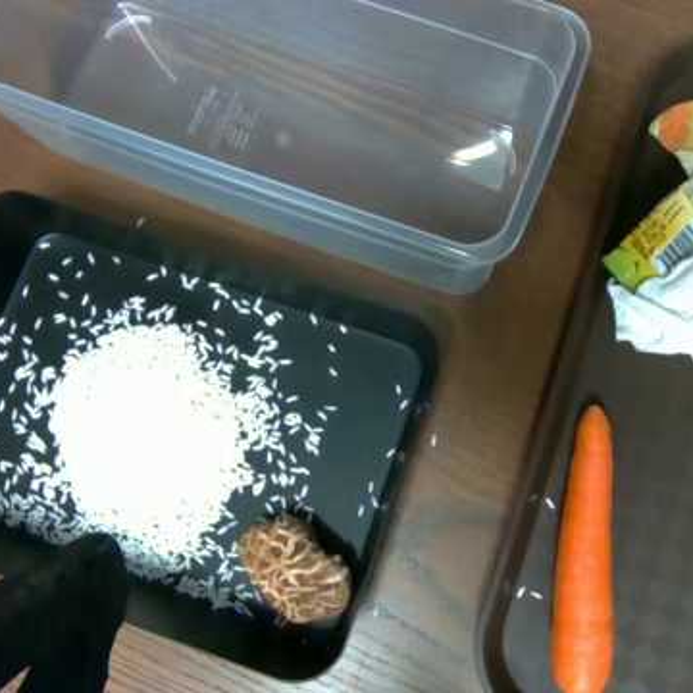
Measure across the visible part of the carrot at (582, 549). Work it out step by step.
Actual span: about 2.6 cm
Edge pixels: (559, 549), (611, 549)
Span in pixels = 611 - 559 = 52 px
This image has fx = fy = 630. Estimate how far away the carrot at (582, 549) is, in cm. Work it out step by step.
Distance = focal length * actual span / span in pixels = 630 * 2.6 / 52 = 31.5 cm
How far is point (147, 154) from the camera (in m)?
0.30
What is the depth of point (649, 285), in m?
0.33
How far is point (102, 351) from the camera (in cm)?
36.0
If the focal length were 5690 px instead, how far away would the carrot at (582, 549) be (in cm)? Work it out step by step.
Distance = focal length * actual span / span in pixels = 5690 * 2.6 / 52 = 284.5 cm
